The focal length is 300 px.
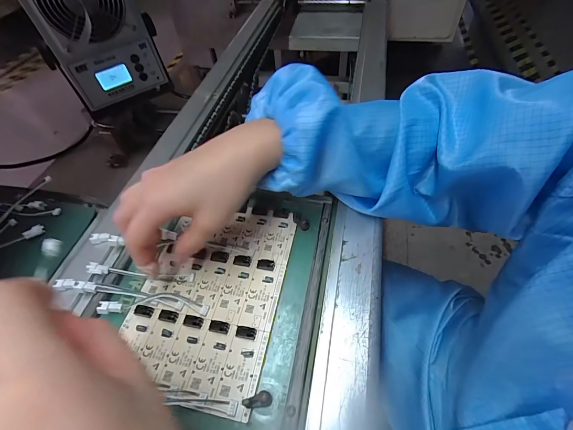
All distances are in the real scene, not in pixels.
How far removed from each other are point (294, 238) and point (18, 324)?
0.233m

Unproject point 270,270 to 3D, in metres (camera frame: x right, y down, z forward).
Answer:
(-0.016, 0.054, 0.292)

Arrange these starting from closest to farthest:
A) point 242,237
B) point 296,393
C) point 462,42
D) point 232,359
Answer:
point 296,393 < point 232,359 < point 242,237 < point 462,42

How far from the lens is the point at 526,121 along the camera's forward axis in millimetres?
229

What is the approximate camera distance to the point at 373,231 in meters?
0.302

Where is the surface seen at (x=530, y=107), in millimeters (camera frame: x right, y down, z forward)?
(186, -82, 230)

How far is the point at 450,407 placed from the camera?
0.359 metres

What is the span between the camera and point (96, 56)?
0.497m

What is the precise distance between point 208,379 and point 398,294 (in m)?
0.352

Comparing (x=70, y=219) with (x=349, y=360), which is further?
(x=70, y=219)

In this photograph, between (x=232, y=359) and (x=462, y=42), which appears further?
(x=462, y=42)

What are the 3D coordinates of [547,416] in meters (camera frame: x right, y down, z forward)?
(0.188, 0.145, 0.216)

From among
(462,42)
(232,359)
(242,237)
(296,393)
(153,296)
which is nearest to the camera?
(296,393)

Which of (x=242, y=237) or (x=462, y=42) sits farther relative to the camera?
(x=462, y=42)

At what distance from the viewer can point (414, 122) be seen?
292 mm

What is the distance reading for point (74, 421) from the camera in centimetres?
9.8

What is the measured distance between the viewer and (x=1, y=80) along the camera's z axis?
6.674 feet

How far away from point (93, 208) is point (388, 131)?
339mm

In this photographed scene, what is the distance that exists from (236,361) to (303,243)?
0.126m

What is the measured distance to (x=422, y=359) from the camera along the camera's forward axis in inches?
15.90

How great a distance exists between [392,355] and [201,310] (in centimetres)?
30.5

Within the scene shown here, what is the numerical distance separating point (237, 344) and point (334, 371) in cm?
8.2

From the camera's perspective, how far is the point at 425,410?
1.213 feet
